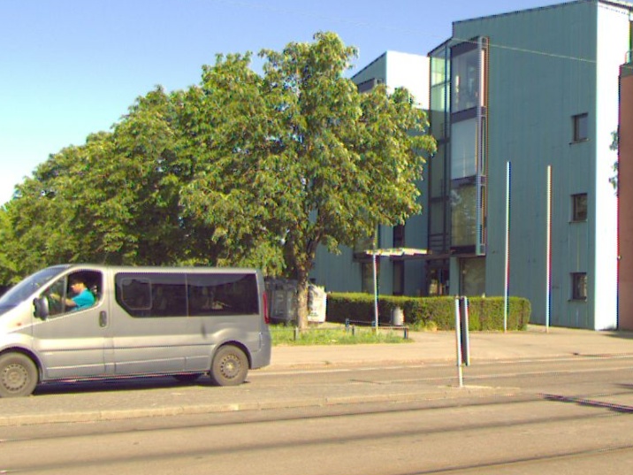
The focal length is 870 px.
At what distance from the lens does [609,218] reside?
3676 centimetres

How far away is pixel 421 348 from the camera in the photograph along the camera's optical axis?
2180 centimetres

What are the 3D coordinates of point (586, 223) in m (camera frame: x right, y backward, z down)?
(11.17, -36.39, -0.53)

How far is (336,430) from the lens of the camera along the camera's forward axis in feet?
28.6

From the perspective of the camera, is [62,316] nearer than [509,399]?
No

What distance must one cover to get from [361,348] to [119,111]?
85.4 feet

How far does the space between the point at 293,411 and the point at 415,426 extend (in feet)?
5.29

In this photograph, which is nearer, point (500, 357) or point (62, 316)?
point (62, 316)

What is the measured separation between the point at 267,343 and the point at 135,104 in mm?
27521

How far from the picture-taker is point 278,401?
10703 millimetres

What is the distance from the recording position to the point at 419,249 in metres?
47.0

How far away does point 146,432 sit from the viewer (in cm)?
842

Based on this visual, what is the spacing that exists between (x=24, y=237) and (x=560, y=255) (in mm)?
33700

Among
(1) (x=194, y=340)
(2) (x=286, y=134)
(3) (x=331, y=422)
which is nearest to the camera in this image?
(3) (x=331, y=422)

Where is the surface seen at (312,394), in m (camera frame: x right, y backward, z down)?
(-0.05, -11.11, 1.94)

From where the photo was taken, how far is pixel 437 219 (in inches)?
2052

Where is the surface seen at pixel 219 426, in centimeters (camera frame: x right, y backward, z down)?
(-100, -887, 187)

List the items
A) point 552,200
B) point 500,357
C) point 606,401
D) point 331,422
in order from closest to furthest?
point 331,422, point 606,401, point 500,357, point 552,200

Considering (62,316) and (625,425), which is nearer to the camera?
(625,425)

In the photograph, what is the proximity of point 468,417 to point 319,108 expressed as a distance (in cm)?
1666

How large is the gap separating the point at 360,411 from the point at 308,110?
16.6m

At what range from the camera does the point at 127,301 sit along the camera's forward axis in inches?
535

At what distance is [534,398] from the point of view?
11316 millimetres
